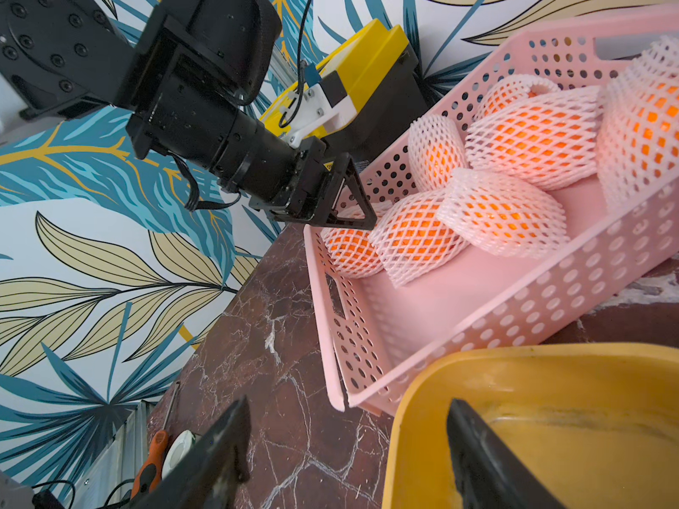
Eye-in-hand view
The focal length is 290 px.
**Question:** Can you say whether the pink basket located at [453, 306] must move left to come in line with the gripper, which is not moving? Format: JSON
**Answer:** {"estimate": true}

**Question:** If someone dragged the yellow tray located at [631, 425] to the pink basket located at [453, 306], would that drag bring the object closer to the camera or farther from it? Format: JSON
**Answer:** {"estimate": "farther"}

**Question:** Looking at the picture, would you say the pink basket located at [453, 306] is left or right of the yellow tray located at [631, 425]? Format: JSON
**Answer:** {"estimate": "left"}

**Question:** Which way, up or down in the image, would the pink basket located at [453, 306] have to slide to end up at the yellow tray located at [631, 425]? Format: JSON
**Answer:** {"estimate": "down"}

